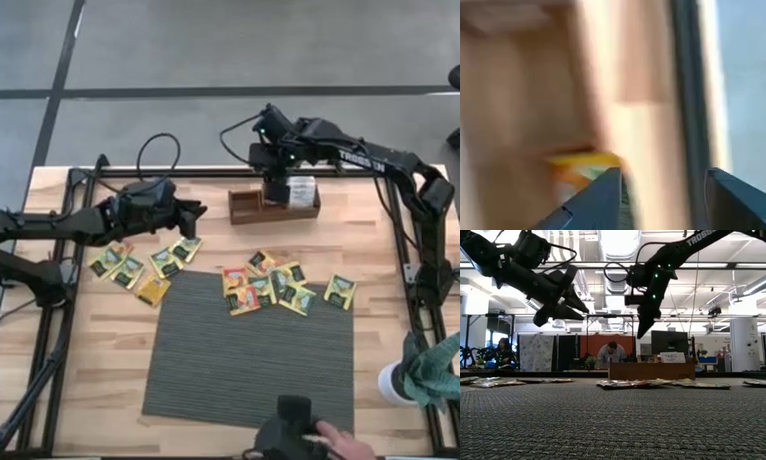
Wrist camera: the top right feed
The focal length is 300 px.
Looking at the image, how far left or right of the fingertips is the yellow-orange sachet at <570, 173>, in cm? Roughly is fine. left: 5
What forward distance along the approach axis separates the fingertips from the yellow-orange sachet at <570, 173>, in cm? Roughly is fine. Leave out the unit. 7
